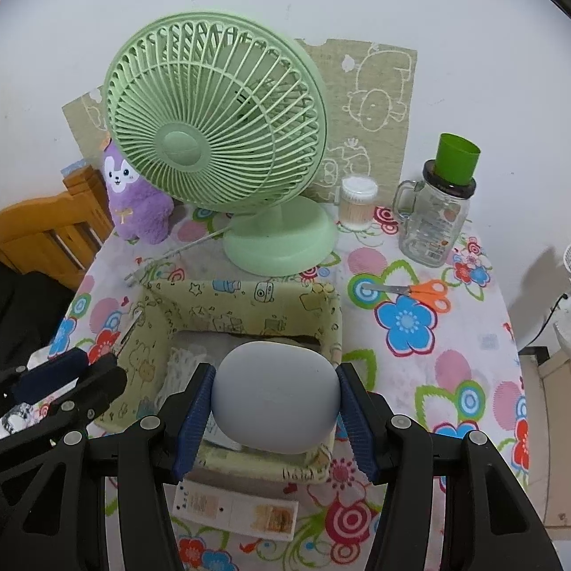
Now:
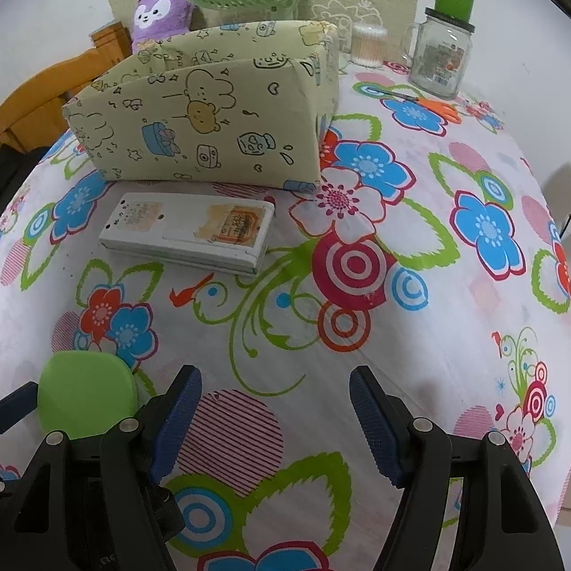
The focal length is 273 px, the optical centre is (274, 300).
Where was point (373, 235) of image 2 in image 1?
[363, 497]
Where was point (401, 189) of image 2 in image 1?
hidden
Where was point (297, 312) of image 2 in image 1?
[318, 550]
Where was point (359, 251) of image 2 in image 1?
[354, 510]
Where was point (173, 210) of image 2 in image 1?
[229, 505]
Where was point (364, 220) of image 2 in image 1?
[358, 487]
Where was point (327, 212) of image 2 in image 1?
[333, 485]
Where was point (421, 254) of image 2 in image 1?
hidden
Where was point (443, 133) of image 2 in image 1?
[432, 344]
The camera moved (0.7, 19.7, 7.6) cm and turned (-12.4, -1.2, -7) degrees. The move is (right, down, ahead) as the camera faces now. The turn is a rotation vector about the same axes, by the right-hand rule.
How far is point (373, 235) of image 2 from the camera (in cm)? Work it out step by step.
In image 1: (363, 497)
Lens distortion: too large to triangulate
Depth by eye ≈ 16.7 cm
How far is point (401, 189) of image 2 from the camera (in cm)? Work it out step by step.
In image 1: hidden, so can't triangulate
Depth by eye ≈ 18.1 cm
